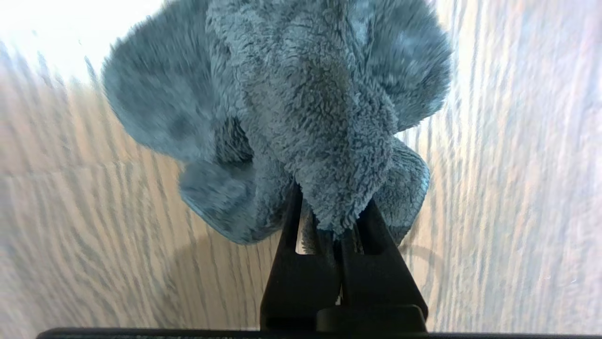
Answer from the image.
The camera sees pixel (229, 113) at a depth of 133 millimeters.
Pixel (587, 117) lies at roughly 179 millimeters from the camera.
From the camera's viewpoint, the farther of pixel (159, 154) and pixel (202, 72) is pixel (159, 154).
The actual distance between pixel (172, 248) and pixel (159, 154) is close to 58 millimeters.
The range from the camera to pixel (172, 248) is 181 millimeters.
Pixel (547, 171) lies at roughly 186 millimeters from the camera.
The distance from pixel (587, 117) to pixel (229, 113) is 213 millimeters.
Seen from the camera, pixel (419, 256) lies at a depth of 195 millimeters.
